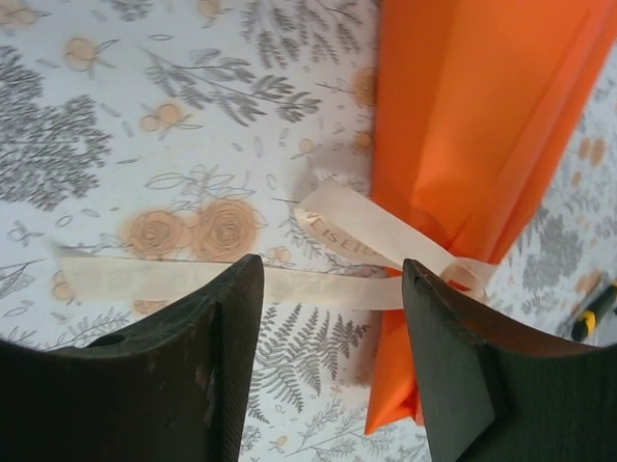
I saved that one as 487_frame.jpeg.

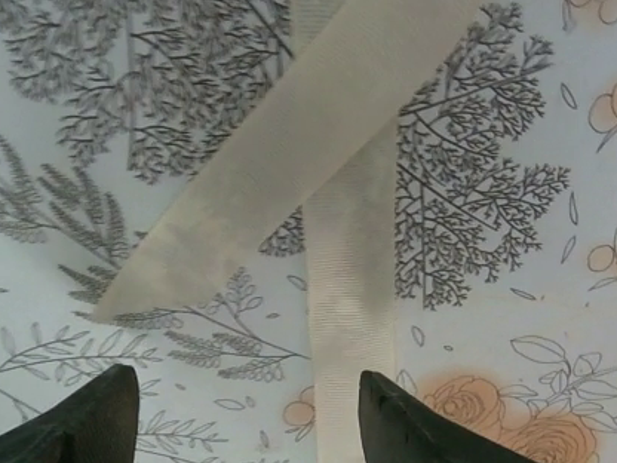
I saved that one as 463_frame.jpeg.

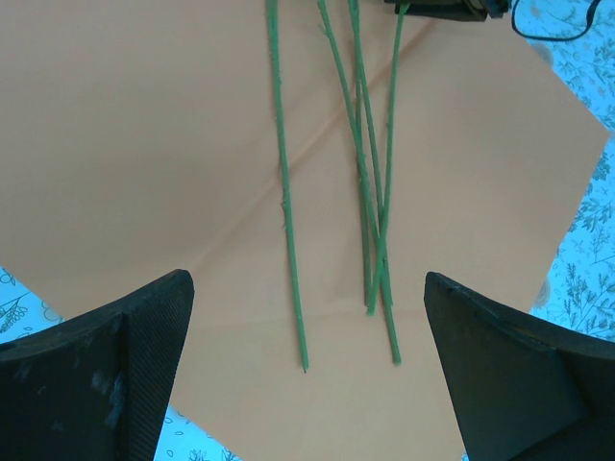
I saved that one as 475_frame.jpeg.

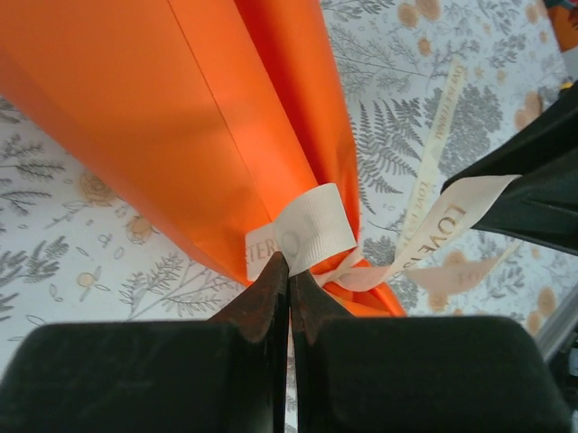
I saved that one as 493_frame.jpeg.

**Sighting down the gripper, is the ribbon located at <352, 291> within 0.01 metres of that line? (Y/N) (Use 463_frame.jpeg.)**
N

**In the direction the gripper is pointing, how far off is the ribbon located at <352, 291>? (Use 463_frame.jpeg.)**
0.026 metres

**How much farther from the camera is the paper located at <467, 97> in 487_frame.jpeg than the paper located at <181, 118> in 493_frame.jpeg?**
0.064 metres

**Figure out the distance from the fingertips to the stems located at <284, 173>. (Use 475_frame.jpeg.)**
0.186 metres

